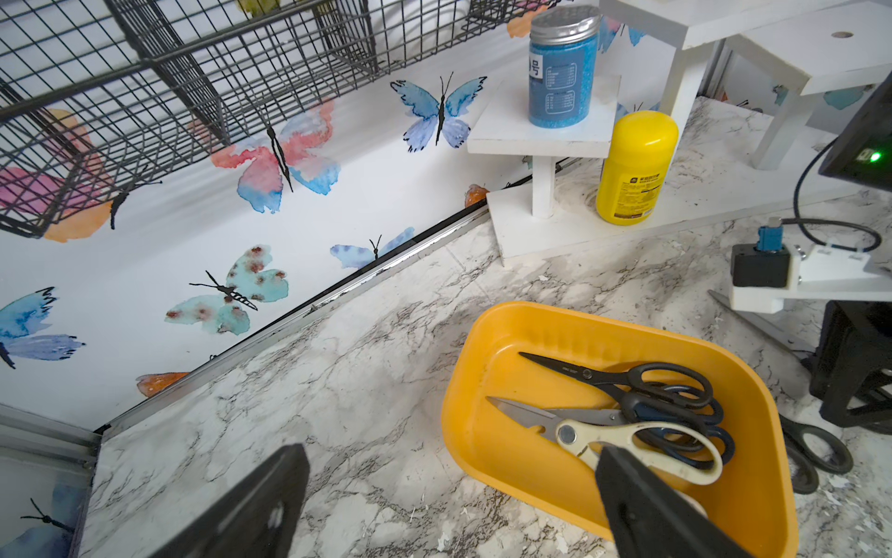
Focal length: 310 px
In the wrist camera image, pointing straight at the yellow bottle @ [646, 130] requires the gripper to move up.
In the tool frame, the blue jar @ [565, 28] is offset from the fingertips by 102mm to the right, 153mm up and 283mm forward.
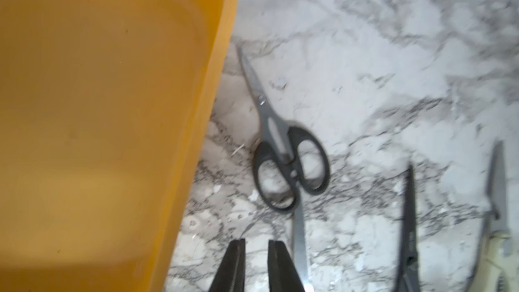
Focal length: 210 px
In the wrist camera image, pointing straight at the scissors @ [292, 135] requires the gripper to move up.
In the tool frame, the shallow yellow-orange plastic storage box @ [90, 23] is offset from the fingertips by 104mm to the left, 83mm up and 86mm forward.
